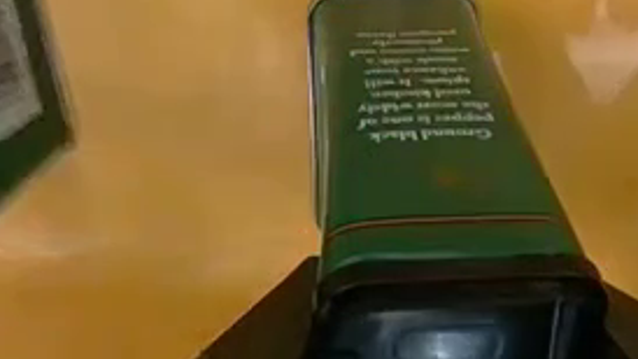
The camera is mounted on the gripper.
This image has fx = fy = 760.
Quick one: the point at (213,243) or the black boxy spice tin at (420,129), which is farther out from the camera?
the point at (213,243)
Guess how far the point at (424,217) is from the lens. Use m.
0.080 m
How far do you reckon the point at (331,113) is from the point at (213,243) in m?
0.088 m
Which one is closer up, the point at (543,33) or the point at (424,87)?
the point at (424,87)
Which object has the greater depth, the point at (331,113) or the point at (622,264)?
the point at (622,264)
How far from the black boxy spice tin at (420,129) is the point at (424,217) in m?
0.017 m
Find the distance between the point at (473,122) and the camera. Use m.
0.095 m
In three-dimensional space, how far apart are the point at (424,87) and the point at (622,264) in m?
0.090 m
